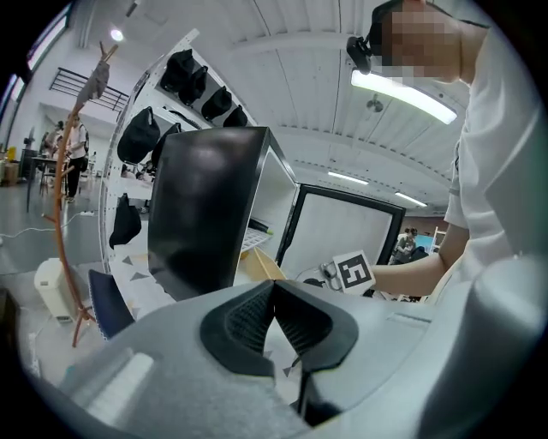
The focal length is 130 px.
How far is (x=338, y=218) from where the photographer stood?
464 mm

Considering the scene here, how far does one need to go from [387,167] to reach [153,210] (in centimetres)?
436.4

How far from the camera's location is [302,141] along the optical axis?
3032 mm

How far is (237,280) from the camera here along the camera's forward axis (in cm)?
46.2

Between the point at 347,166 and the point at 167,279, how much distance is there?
4.62m

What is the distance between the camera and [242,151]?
0.668ft

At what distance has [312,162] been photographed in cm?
424.9

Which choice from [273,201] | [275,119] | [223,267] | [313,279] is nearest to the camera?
[223,267]

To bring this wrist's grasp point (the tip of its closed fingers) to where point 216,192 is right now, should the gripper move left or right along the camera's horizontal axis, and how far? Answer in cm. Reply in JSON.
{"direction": "left", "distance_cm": 11.3}

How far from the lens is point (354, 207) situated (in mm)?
432

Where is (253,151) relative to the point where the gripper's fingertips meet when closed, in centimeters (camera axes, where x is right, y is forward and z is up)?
(-4.1, 8.8, 16.3)

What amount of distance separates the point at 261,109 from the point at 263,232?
8.673ft

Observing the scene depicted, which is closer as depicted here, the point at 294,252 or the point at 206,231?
the point at 206,231

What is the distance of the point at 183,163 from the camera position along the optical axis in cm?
25.1

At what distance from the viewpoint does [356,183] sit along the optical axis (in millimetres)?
4103

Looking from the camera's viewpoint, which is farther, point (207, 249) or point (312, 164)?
point (312, 164)

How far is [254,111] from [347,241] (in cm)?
269.5

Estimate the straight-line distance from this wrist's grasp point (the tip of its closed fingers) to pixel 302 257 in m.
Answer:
0.45

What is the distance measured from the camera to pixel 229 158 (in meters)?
0.21

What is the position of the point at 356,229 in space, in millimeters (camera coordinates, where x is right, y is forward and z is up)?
(302, 424, -42)

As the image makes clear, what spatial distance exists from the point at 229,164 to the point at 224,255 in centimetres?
16.3

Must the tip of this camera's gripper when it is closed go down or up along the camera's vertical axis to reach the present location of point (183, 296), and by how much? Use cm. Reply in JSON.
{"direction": "down", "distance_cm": 15.4}

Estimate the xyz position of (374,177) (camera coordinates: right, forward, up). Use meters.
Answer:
(3.431, 3.656, 1.363)

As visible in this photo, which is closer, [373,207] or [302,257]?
[373,207]

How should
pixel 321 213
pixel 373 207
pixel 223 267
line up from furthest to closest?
pixel 321 213 > pixel 373 207 > pixel 223 267

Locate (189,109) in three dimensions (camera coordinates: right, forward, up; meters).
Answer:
(-0.637, 0.701, 0.822)

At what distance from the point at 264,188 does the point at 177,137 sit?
1.323ft
